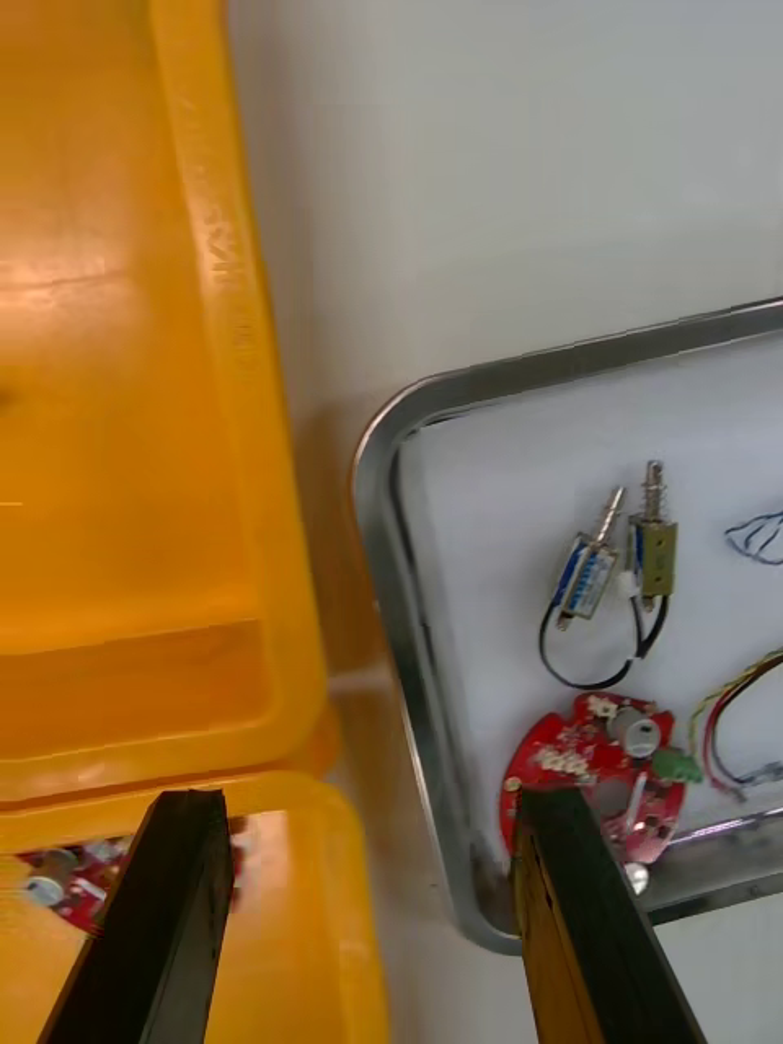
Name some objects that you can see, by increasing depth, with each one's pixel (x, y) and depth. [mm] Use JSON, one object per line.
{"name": "small metal solenoid", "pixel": [651, 547], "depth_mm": 249}
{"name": "small metal solenoid", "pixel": [583, 583], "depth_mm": 249}
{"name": "yellow plastic bin", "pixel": [159, 617], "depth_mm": 254}
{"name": "red circuit board", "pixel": [85, 873], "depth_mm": 271}
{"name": "red circuit board", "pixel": [581, 751], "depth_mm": 274}
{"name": "metal tray", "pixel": [721, 855], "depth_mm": 293}
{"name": "yellow plastic bin", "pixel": [299, 959], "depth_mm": 302}

